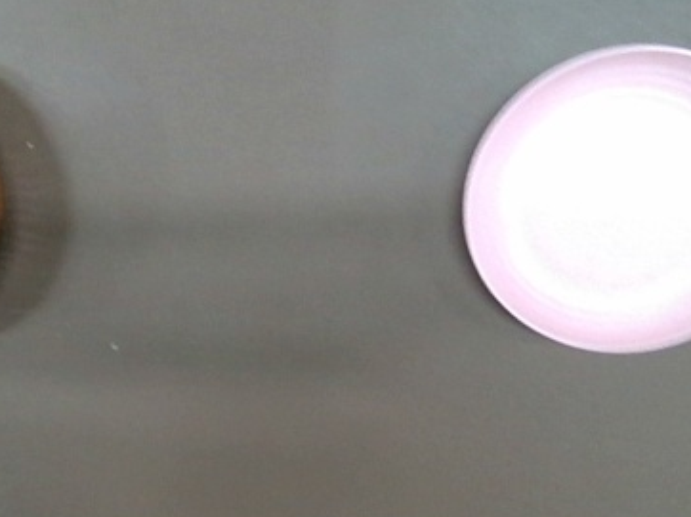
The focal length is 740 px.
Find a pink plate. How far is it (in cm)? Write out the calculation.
Pixel: (634, 197)
Edge pixels: (634, 46), (634, 351)
Size in pixels = 351 − 46 = 305 px
Real size ≈ 19.6 cm
Distance from the camera = focal length × real size / size in pixels = 740 × 19.6 / 305 = 47.6 cm
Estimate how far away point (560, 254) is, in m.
0.503
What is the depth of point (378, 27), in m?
0.514
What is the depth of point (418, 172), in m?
0.530
